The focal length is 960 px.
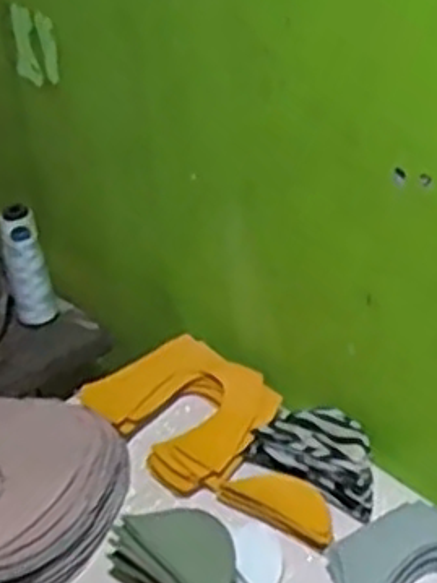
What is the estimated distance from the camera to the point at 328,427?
2.731ft

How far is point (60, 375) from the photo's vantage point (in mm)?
1047

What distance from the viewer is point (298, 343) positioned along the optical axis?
0.901 metres

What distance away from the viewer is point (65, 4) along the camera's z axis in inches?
38.36

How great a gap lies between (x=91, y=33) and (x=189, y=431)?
1.326 ft

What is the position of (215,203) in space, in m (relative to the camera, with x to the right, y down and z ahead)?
(-0.003, -0.082, 0.905)

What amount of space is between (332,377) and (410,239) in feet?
0.672

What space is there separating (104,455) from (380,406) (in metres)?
0.240

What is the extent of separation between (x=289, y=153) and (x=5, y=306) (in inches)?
16.86

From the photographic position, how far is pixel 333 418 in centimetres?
84.6

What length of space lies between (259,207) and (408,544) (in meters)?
0.318

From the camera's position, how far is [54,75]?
1041 mm

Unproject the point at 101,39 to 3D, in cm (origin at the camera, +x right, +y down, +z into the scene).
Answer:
(-11.5, -24.8, 95.1)

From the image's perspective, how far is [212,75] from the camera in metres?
0.821

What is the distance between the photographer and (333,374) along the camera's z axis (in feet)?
2.836

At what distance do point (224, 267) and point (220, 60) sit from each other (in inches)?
9.08

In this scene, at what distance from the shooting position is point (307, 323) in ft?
2.868

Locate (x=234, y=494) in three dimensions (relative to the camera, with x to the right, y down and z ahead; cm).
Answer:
(1.4, 17.7, 83.9)
